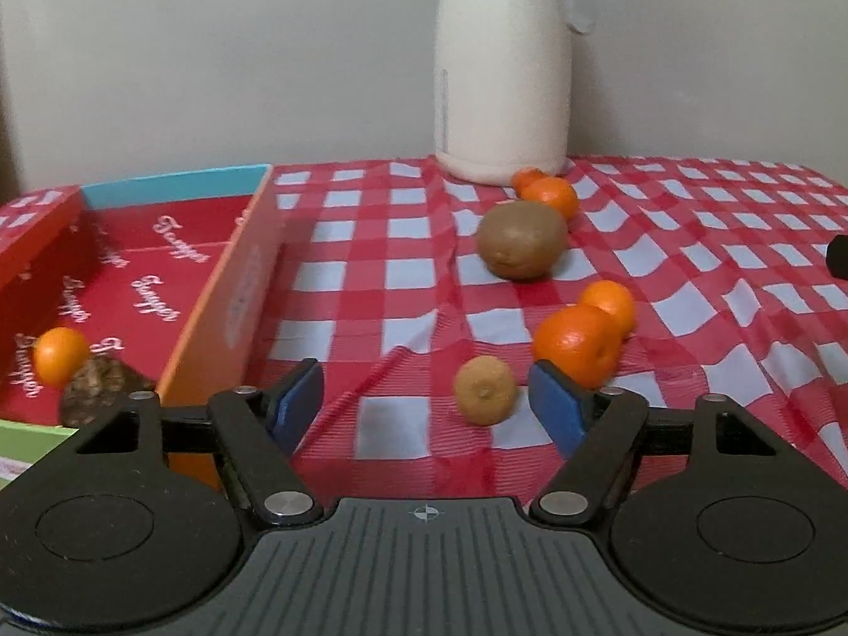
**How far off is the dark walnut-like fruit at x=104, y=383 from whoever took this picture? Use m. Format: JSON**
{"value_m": 0.158}

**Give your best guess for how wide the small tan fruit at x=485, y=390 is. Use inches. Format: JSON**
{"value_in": 1.0}

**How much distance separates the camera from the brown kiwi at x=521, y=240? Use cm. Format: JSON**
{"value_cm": 26.5}

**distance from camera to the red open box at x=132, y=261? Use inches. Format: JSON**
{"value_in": 12.0}

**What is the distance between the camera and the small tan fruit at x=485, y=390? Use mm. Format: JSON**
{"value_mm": 177}

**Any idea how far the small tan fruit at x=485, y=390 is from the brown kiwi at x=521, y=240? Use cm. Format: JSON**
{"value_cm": 11.2}

